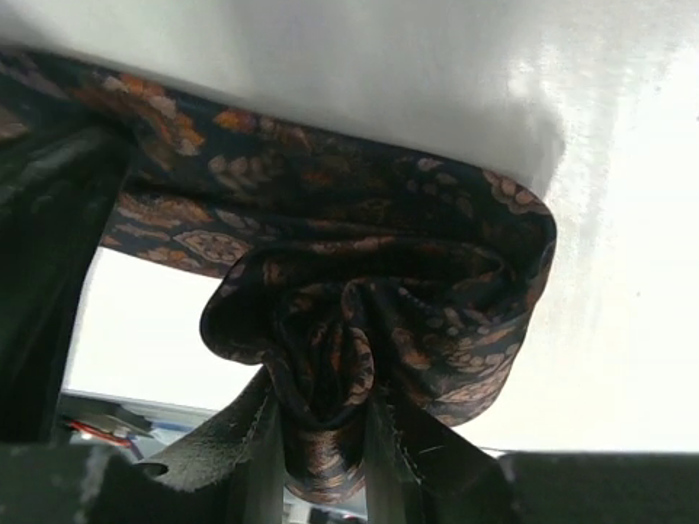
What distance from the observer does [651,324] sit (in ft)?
0.590

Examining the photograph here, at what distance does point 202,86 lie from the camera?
0.386ft

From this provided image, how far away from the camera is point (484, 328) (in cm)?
12.6

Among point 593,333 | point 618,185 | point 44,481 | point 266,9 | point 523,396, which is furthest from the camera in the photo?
point 523,396

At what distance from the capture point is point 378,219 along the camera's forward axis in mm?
132

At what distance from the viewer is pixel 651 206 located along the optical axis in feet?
0.434

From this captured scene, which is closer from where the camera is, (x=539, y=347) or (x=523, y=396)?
(x=539, y=347)

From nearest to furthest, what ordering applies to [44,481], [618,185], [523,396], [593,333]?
[44,481], [618,185], [593,333], [523,396]

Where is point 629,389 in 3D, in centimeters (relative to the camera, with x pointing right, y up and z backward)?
(11.8, -5.4, -23.0)

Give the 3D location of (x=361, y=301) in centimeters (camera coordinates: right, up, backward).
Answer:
(0.3, -1.0, -12.5)

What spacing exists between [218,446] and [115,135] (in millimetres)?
73

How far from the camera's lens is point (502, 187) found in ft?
0.396

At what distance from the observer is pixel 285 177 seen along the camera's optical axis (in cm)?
12.7

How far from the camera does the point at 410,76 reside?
0.360 ft

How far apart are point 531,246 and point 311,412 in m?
0.062

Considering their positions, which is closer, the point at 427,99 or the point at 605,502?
the point at 605,502

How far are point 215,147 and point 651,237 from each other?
0.361 feet

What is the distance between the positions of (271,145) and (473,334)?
0.061 meters

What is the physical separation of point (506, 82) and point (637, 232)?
61mm

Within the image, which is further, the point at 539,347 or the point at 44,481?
the point at 539,347

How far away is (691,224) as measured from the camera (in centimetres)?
13.6

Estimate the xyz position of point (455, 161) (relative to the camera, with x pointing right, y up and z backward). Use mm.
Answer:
(23, 21, -120)

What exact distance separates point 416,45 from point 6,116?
9.7cm
